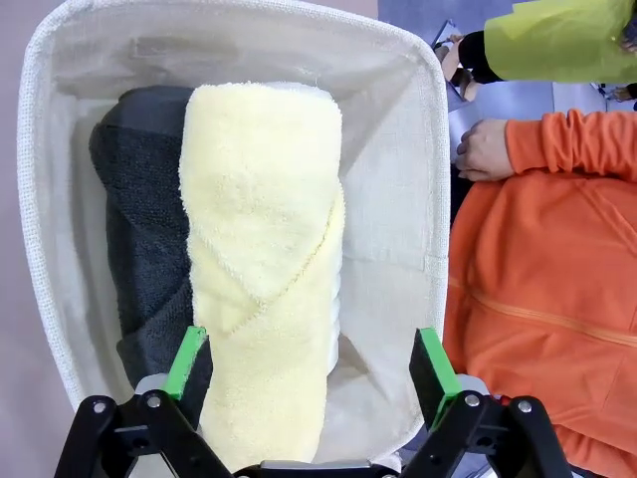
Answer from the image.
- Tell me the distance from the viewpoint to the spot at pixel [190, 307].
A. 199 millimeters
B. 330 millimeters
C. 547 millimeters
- A
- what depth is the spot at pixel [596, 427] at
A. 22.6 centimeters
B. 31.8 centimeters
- B
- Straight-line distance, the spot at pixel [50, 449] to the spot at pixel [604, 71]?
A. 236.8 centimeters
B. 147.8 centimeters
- B
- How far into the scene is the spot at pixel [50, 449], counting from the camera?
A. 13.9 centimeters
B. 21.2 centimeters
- B
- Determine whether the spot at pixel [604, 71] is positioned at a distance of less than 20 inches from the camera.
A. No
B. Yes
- A
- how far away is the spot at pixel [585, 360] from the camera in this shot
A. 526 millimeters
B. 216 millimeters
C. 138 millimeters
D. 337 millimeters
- D
